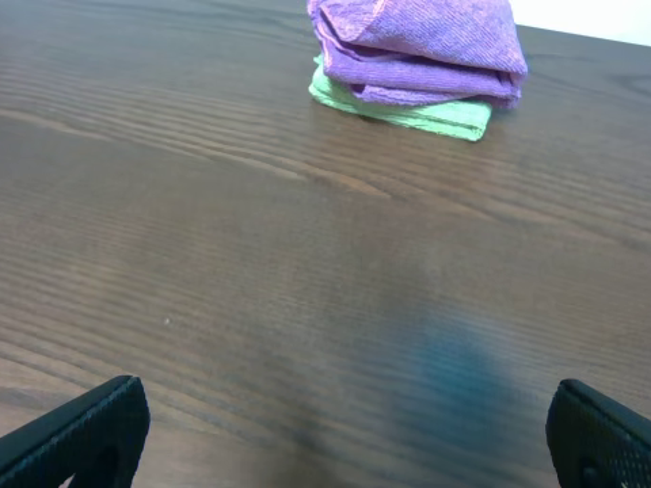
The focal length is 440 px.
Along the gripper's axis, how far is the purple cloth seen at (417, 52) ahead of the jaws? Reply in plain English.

Along the gripper's pointing direction, the purple cloth seen at (417, 52) lies ahead of the fingertips by 26.4 cm.

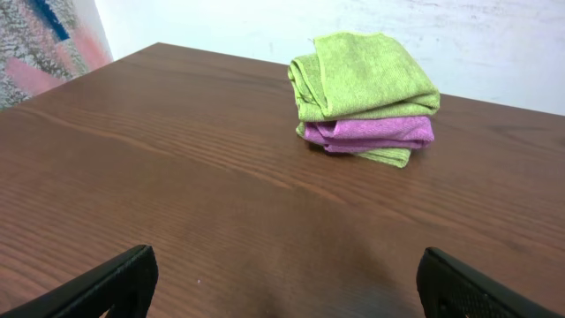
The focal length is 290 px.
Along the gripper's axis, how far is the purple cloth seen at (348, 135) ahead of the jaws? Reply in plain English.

Along the gripper's pointing direction, the purple cloth seen at (348, 135) lies ahead of the fingertips by 23.0 cm.

